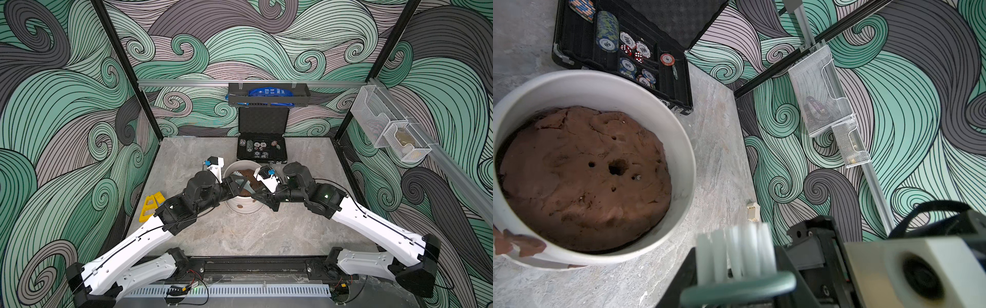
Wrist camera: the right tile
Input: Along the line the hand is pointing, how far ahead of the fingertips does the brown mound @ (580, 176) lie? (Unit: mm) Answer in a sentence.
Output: In the pointing direction, the distance still to close between the jaws and the brown mound @ (580, 176) is 111 millimeters.
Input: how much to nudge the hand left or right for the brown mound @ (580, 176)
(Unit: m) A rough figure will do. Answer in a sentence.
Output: Laterally, the brown mound @ (580, 176) lies away from the gripper tips by 0.19 meters to the left.
